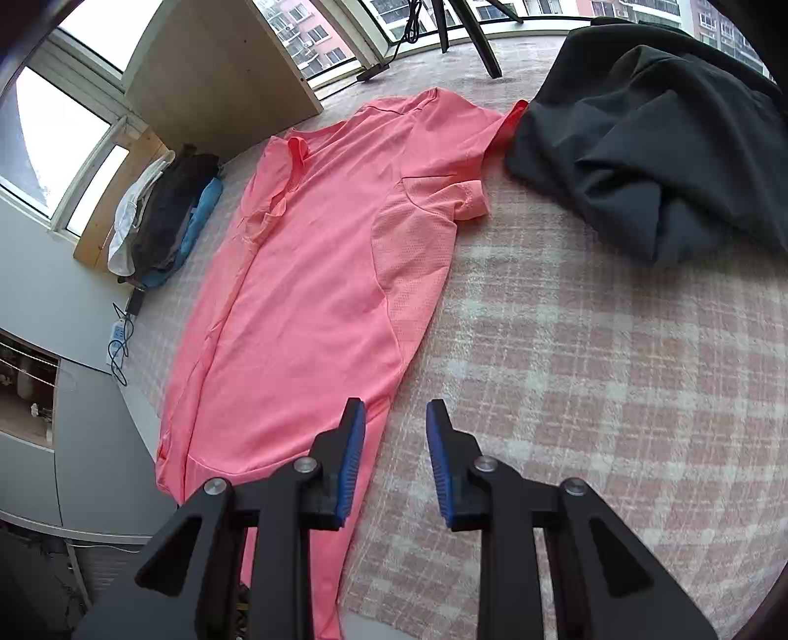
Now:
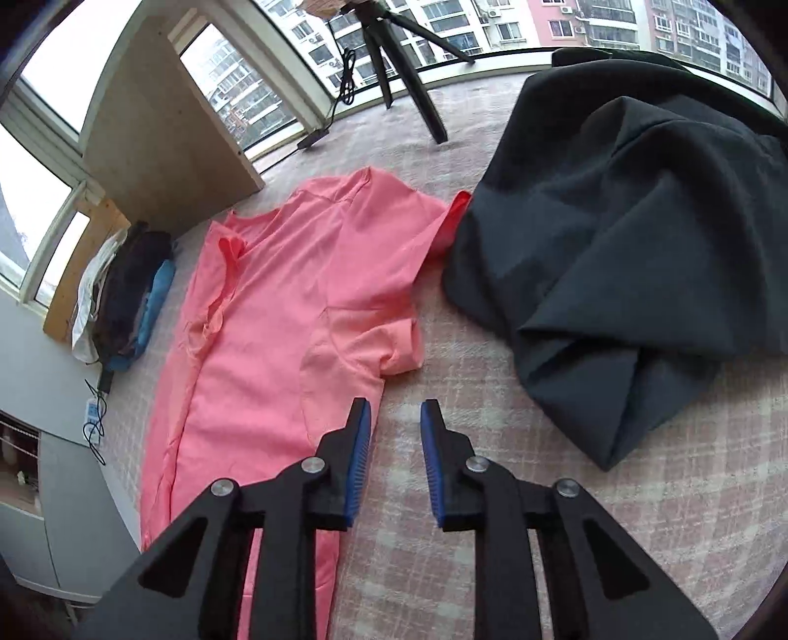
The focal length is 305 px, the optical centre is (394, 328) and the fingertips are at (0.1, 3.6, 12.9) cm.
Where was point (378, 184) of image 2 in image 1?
[444, 100]
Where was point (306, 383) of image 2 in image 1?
[378, 236]
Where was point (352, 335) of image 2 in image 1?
[428, 193]
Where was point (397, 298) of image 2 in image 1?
[469, 165]
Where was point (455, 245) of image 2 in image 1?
[515, 136]
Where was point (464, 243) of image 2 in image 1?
[523, 135]
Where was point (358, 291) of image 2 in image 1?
[433, 162]
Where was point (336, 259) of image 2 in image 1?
[408, 148]
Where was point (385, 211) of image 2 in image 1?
[451, 118]
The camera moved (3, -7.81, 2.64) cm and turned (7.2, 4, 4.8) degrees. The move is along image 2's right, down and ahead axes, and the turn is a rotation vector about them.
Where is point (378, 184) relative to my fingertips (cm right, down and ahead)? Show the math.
Same point in image 1: (444, 100)
Lens distortion: too large to triangulate
Depth ≈ 24.9 cm
Right of the camera ≈ -1.4 cm
Down from the camera ≈ -12.8 cm
From the fingertips = (right, down, depth) - fingertips = (-1.4, -12.8, 24.9) - (0.1, 3.6, 12.9) = (-1.5, -16.4, 12.0) cm
Between the fingers? no
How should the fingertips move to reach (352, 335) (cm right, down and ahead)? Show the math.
Same point in image 1: (428, 193)
Lens distortion: too large to triangulate
Depth ≈ 19.3 cm
Right of the camera = (x - centre x) * depth / focal length = (352 - 394) * 19.3 / 305 = -2.7 cm
Down from the camera = (y - centre y) * depth / focal length = (335 - 328) * 19.3 / 305 = 0.4 cm
From the fingertips = (right, down, depth) - fingertips = (-2.7, 0.4, 19.3) - (0.1, 3.6, 12.9) = (-2.8, -3.2, 6.4) cm
Between the fingers? no
